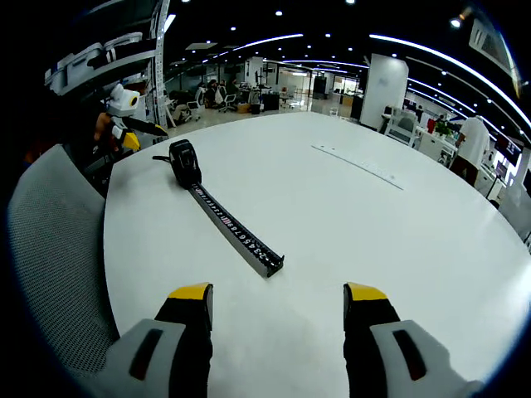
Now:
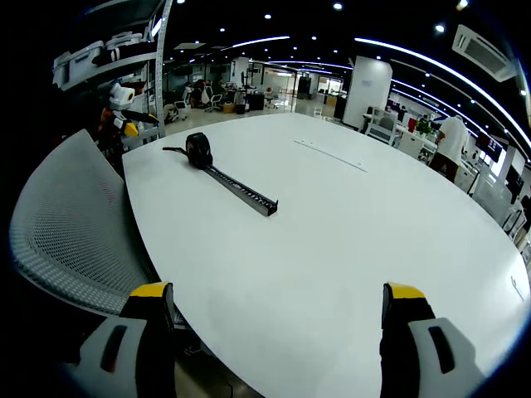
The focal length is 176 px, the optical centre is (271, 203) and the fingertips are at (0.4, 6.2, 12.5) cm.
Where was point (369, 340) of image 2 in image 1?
out of view
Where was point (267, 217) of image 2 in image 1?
[266, 279]
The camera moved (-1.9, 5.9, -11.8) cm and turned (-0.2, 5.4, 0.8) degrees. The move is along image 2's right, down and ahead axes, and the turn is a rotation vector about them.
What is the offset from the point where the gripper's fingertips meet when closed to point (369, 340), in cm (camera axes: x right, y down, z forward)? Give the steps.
Match in image 1: out of view, so can't triangulate
Estimated depth ≈ 14.9 cm
Right of the camera ≈ 12.7 cm
Down from the camera ≈ 17.7 cm
From the fingertips = (right, down, depth) - fingertips = (12.7, 17.7, 14.9) - (0.4, 6.2, 12.5) = (12.3, 11.5, 2.4) cm
Would the fingertips close on that exact spot? no
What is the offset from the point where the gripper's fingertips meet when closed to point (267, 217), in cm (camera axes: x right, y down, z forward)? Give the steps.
Match in image 1: (266, 279)
Lens distortion: small
Corrected for the turn = (266, 279) rotated by (0.2, -5.4, -0.8) degrees = (250, 279)
Parallax in y = 279 - 217 = 62 px
Pixels from centre = 279 - 203 = 76 px
Depth = (focal length * move down - pixels from centre * move ahead) / parallax = (176 * 5.9 - 76 * (-11.8)) / 62 = (1038.4 - (-896.8)) / 62 = 1935.2 / 62 = 31.2 cm
Right of the camera = (x - centre x) * depth / focal length = (267 - 271) * 31.2 / 176 = -0.7 cm
Down from the camera = (y - centre y) * depth / focal length = (217 - 203) * 31.2 / 176 = 2.5 cm
From the fingertips = (right, down, depth) - fingertips = (-0.7, 2.5, 31.2) - (0.4, 6.2, 12.5) = (-1.1, -3.7, 18.7) cm
Would the fingertips close on that exact spot? no
